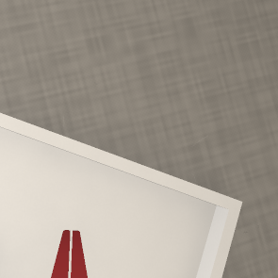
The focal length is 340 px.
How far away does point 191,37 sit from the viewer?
7.36 inches

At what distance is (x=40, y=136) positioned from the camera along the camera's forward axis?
14.6 cm

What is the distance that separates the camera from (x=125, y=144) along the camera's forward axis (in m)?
0.174

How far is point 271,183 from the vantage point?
20.2 centimetres

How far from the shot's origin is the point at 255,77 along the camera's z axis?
0.200 meters

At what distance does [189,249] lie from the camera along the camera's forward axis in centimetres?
18.2

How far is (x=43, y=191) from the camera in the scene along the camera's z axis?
0.157m

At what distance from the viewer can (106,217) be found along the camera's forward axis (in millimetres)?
167
